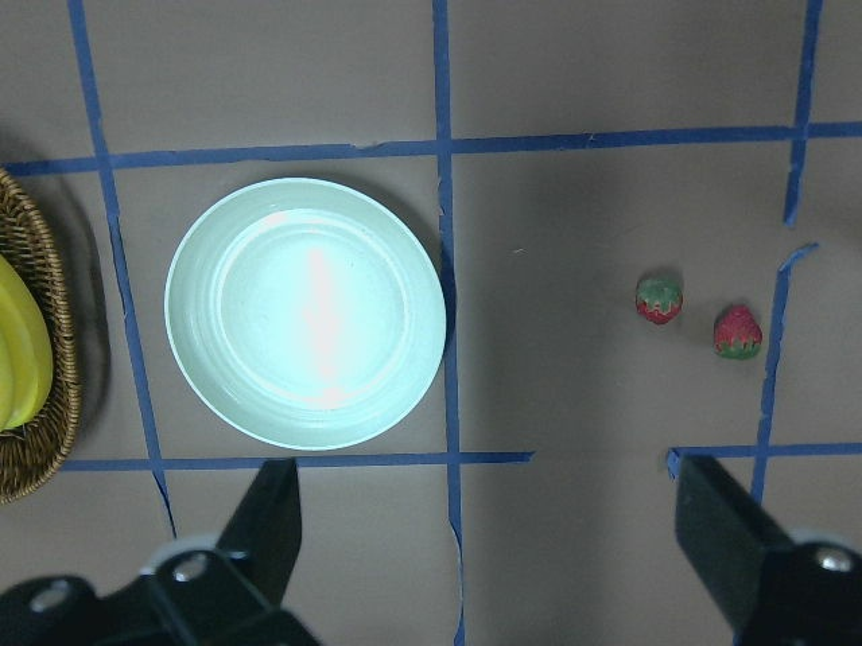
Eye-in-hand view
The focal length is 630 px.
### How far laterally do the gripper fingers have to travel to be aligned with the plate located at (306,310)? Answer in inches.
left: 4.6

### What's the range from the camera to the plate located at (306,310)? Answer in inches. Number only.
18.2

